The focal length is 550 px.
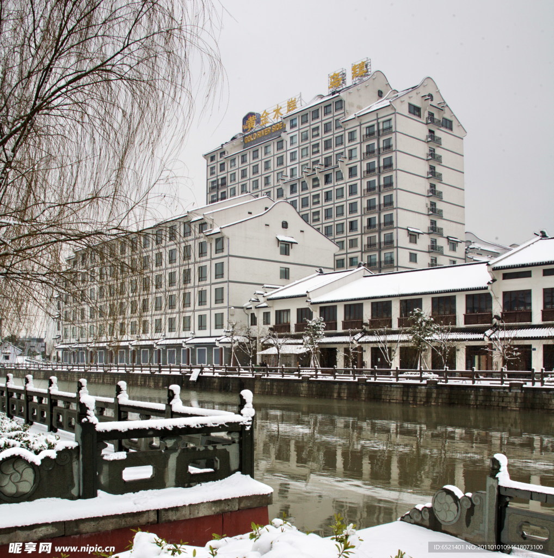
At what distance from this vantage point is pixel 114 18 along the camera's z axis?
5383mm

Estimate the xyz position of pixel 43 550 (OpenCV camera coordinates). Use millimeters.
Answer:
(-1921, 2231, 4562)

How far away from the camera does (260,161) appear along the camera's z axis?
74.5 m

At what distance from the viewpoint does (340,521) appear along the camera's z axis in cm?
381

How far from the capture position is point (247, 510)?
563cm

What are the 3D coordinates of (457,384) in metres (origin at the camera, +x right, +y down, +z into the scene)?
(9.25, 5.40, 28.41)

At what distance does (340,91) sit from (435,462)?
56.5 meters

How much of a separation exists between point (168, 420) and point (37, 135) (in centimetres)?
318

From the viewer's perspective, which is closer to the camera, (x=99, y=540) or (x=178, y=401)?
(x=99, y=540)

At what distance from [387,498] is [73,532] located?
839 centimetres

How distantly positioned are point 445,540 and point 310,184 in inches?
2529

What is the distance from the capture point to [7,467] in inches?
185

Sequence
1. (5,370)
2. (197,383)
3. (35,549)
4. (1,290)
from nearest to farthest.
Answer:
(35,549) → (1,290) → (197,383) → (5,370)

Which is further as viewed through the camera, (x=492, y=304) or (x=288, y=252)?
(x=288, y=252)

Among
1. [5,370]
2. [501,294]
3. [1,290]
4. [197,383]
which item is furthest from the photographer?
[5,370]

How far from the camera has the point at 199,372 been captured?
144ft

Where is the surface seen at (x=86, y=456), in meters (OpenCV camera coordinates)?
(-1.71, 1.59, 4.98)

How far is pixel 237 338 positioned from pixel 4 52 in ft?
144

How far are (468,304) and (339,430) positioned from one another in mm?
18147

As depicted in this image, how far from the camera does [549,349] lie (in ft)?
103

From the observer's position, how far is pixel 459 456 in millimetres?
16328

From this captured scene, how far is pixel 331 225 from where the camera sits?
213 feet

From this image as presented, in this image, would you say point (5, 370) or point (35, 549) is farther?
point (5, 370)
